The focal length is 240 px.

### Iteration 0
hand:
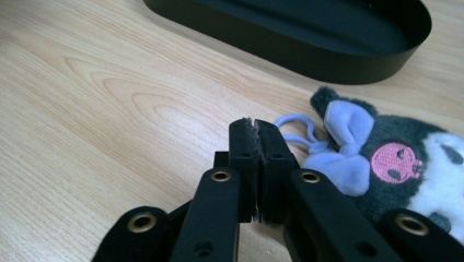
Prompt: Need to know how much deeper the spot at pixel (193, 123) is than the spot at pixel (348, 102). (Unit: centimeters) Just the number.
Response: 3.9

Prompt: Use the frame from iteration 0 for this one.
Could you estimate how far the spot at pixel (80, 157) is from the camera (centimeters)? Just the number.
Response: 14.6

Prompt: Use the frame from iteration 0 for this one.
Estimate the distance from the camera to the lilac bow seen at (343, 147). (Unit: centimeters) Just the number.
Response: 11.9


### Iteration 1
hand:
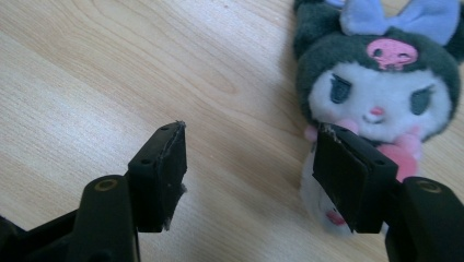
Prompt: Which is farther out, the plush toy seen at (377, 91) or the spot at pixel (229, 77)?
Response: spot at pixel (229, 77)


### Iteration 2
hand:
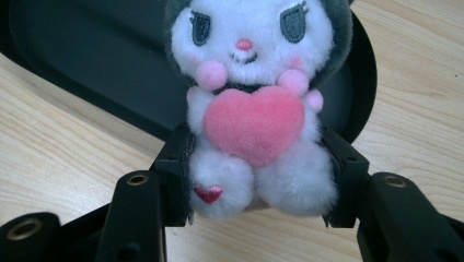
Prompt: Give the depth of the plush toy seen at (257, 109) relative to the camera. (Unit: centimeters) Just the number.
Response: 7.3

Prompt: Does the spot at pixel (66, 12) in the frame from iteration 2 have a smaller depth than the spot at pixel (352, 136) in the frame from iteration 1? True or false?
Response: False

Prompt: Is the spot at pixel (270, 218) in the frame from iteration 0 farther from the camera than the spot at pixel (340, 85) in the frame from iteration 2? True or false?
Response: False

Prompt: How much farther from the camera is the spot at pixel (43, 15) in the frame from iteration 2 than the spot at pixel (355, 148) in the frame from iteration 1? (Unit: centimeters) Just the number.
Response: 11.6

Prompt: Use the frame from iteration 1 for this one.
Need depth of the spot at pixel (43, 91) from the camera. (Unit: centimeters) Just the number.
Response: 14.1

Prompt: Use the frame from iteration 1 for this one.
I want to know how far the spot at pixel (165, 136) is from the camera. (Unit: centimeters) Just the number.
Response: 8.7

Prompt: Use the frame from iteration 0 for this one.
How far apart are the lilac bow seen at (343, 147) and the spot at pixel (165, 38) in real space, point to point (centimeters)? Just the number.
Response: 18.1

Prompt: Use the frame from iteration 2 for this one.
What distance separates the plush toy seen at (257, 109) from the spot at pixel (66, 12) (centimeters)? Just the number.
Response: 20.5

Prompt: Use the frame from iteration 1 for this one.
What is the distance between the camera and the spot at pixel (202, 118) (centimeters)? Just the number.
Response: 14.3

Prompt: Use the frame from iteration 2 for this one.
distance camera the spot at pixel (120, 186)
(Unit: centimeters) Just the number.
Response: 6.7

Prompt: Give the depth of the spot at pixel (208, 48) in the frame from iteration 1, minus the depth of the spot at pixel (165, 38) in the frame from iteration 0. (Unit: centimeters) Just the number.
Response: -7.5

